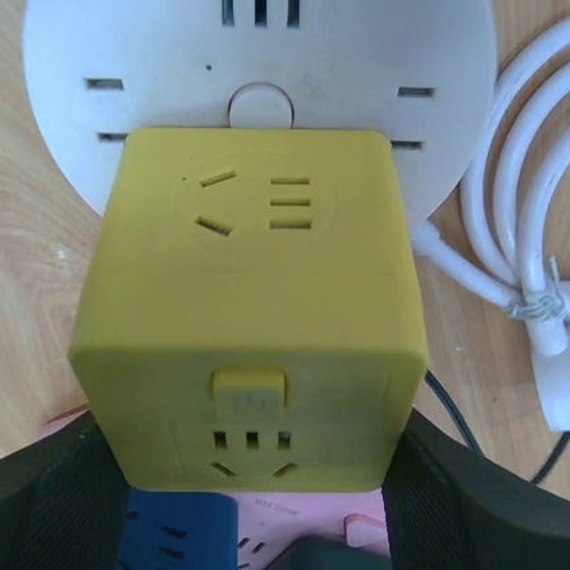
What gripper opening do I need for the yellow plastic cube socket near (249,349)? (Unit: inches) No need to be exact. Number only.
2
Does the round white socket disc near (380,66) or the yellow plastic cube socket near (249,349) sit farther from the camera?
round white socket disc
Give the 3D distance separating the round white socket disc near (380,66) and the yellow plastic cube socket near (249,349). (Unit: inches) No need to be exact. Number only.
3
